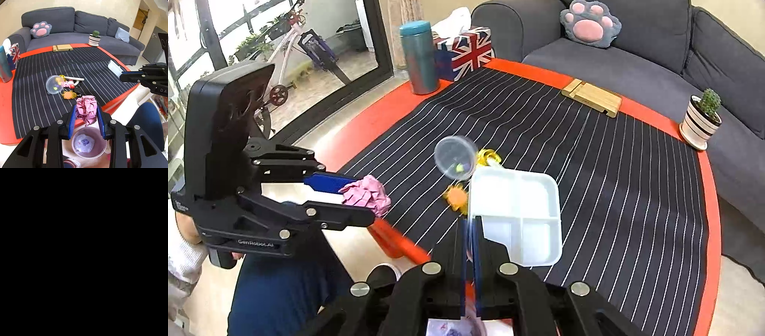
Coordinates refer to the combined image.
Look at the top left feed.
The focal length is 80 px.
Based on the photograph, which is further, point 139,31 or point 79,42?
point 139,31

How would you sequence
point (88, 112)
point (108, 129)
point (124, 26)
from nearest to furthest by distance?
point (108, 129), point (88, 112), point (124, 26)

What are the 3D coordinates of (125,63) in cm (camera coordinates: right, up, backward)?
(85.7, 42.6, -144.4)

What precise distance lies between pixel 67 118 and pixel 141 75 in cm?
14.3

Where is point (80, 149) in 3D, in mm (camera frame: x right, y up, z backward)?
(-29, -483, -447)

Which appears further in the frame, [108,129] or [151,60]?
[151,60]

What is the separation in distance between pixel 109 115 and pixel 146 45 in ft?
12.39

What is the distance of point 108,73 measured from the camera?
371 mm

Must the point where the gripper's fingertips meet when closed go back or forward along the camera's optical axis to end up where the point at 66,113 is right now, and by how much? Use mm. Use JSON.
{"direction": "back", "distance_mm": 35}

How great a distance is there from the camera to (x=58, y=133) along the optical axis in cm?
6.1

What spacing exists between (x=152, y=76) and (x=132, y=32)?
345.1 centimetres

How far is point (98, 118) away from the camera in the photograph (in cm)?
9.5

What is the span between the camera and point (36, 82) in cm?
26.1

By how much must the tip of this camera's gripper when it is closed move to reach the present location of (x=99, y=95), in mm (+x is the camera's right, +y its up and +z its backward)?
(51, 2, -144)

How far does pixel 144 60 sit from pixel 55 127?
354.5 centimetres

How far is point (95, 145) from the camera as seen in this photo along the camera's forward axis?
465 mm

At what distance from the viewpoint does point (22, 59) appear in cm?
35.1

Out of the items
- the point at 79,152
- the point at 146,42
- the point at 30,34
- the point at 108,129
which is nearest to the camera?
the point at 108,129

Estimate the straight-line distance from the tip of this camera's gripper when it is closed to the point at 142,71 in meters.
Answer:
0.14

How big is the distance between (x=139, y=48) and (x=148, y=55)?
1.82m

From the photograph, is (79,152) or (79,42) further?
(79,42)

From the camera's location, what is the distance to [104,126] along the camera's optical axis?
2.79 inches

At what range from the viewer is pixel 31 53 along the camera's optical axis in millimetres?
407

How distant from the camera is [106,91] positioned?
0.29 m

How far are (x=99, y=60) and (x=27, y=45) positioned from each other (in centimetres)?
67.4

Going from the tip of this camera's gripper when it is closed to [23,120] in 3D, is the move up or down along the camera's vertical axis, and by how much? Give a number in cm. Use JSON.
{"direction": "down", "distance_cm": 6.0}

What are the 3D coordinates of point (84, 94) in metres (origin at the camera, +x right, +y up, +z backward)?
(0.002, -0.034, -0.265)
